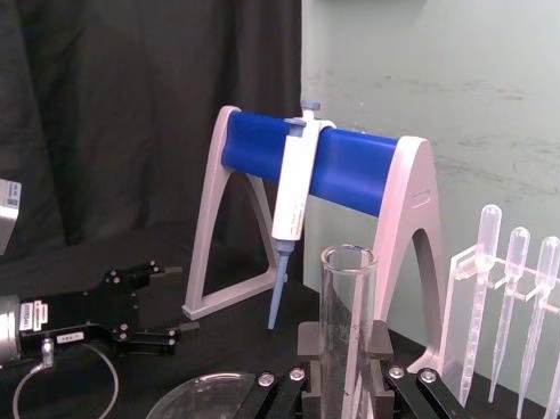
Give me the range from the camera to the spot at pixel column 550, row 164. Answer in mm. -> 647mm
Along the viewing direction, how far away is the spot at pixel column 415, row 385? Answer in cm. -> 13.6cm
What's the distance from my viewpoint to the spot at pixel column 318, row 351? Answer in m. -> 0.147m
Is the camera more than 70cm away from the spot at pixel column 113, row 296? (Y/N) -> N
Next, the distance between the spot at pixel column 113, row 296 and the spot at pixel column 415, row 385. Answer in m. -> 0.372m
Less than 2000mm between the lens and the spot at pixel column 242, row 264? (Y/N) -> Y
